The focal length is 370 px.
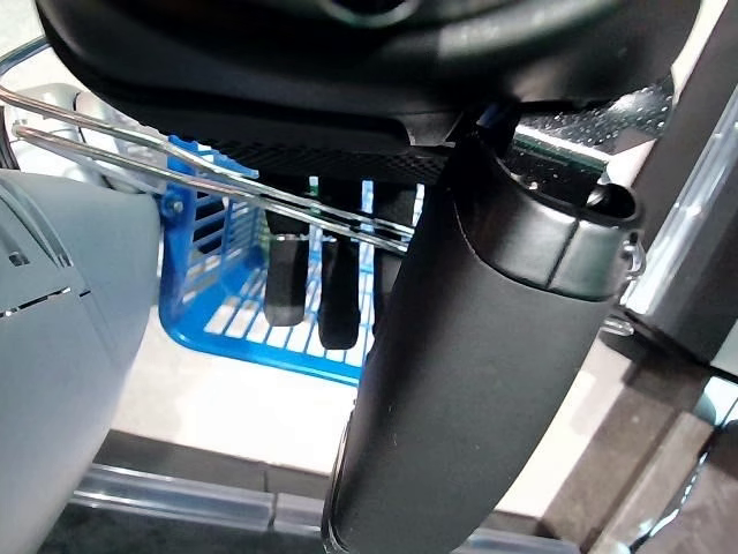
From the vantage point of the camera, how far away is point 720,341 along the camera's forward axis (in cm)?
82.8

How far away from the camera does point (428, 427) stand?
7.1 cm

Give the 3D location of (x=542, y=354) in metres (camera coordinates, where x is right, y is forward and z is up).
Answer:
(0.028, 0.065, -0.015)

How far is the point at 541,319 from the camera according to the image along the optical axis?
0.063 metres

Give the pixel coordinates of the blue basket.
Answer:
(220, 289)

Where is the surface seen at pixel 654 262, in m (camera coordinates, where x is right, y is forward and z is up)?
(0.517, 0.707, 0.012)

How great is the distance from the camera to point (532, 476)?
1008mm

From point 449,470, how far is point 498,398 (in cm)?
1.9

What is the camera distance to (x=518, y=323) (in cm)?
6.3

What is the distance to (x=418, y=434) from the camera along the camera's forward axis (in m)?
0.072

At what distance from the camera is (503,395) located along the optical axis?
0.068 m

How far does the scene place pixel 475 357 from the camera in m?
0.065
